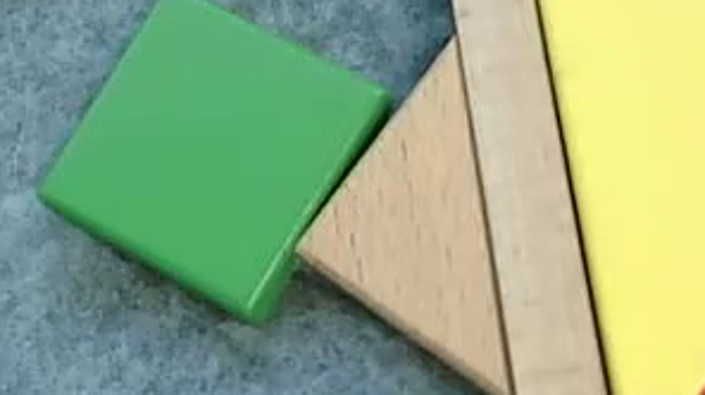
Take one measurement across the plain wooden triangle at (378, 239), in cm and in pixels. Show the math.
Actual size ≈ 2.4 cm
Opposite edges: (298, 252), (484, 223)
Size in the image = √((484 − 298)² + (252 − 223)²) = 188 px
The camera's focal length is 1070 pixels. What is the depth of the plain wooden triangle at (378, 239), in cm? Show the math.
Distance from the camera = focal length × actual size / size in the image = 1070 × 2.4 / 188 = 13.7 cm
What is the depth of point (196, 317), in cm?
15.4
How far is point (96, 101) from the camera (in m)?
0.150
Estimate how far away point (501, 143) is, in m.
0.136
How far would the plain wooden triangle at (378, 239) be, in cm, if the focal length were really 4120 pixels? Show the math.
Distance from the camera = focal length × actual size / size in the image = 4120 × 2.4 / 188 = 52.6 cm
